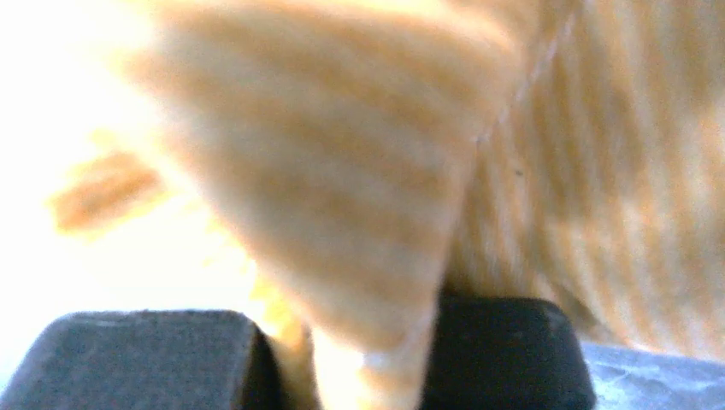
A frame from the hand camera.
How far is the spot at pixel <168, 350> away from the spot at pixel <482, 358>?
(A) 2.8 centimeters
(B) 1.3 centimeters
A
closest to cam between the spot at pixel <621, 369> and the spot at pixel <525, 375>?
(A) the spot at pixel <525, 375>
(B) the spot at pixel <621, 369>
A
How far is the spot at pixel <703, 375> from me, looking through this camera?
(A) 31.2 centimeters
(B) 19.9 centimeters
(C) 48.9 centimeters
B
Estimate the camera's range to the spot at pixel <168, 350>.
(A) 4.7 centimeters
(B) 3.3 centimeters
B
